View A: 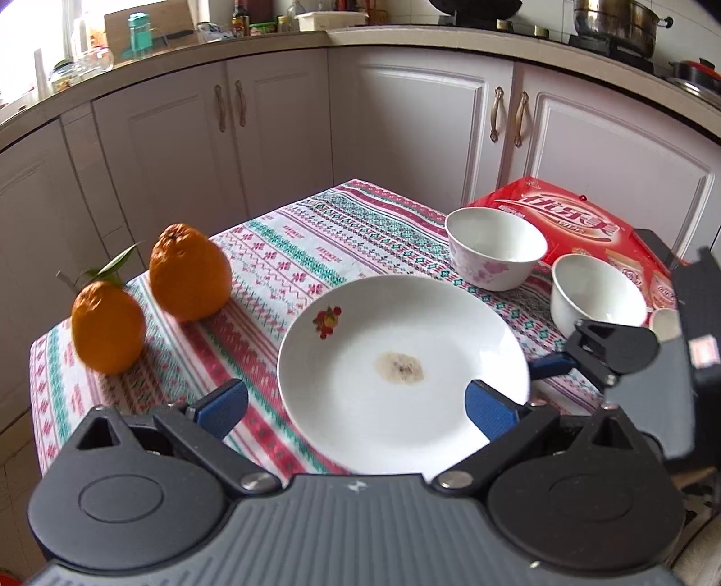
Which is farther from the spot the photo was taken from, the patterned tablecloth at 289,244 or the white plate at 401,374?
The patterned tablecloth.
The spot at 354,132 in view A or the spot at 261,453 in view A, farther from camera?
The spot at 354,132 in view A.
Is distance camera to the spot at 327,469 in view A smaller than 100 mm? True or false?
False.
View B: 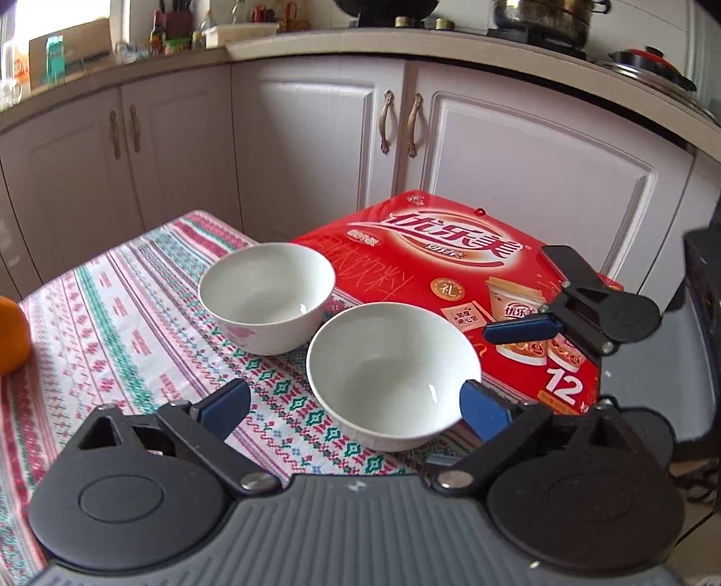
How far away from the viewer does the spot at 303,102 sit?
744 mm.
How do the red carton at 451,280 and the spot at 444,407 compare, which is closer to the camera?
The spot at 444,407.
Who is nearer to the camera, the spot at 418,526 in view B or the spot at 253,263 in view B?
The spot at 418,526 in view B.
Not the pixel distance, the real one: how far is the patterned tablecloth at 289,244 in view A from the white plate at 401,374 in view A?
222 mm.
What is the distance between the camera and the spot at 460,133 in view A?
766 mm.
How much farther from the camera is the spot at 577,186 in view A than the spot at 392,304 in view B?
386 mm.
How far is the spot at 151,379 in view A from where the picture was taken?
248 mm.
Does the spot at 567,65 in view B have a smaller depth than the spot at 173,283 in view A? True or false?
False.
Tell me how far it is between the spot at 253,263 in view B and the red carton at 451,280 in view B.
222 mm.
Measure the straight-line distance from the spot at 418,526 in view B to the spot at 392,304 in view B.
202 mm.
